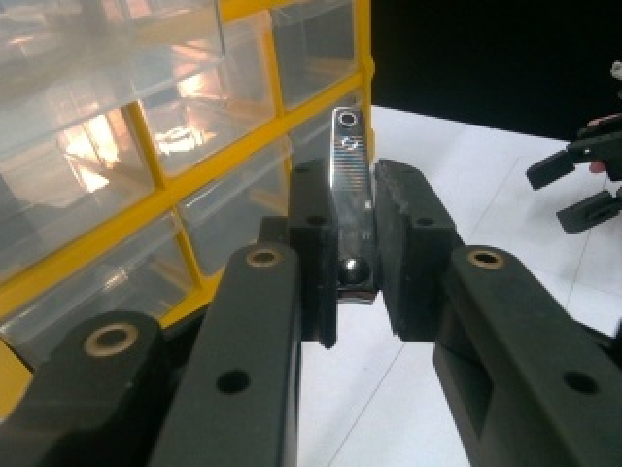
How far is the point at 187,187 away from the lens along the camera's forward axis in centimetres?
29.1

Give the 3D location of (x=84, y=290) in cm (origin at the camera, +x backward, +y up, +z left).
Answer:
(-24.8, -3.3, 13.2)

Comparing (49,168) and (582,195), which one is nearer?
(49,168)

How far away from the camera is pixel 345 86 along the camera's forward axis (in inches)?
16.08

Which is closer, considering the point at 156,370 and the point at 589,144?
the point at 156,370

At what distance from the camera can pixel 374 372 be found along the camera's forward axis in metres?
0.294

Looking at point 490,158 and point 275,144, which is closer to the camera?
point 275,144

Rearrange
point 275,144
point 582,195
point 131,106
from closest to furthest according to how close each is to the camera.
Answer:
point 131,106 < point 275,144 < point 582,195

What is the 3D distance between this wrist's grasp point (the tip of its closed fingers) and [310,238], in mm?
24

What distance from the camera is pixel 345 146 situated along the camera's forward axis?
135 millimetres

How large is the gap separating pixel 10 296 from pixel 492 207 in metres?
0.405

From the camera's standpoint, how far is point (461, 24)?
3.477 ft

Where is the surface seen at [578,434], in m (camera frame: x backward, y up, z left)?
(-0.045, -0.022, -0.029)

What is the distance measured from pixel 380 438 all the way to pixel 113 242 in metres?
0.202

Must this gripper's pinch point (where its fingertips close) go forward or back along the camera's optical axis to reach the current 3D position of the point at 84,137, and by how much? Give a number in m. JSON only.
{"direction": "forward", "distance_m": 0.122}

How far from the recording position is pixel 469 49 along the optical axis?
1.077 m

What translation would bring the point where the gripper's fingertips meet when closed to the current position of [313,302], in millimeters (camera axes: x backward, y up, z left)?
(17, -19, 7)

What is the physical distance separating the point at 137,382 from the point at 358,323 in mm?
284

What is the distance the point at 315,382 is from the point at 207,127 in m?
0.193

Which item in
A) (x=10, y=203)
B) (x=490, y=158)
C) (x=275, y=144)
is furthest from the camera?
(x=490, y=158)

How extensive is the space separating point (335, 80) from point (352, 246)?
1.071ft

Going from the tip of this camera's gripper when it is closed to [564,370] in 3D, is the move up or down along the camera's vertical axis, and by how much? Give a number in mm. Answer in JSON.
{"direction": "down", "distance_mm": 22}

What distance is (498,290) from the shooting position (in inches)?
2.74

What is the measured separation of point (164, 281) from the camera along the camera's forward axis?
0.308 m

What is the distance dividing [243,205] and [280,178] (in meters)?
0.048

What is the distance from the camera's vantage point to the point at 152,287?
0.984ft

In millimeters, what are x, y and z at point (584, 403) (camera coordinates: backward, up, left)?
(-49, -20, -32)
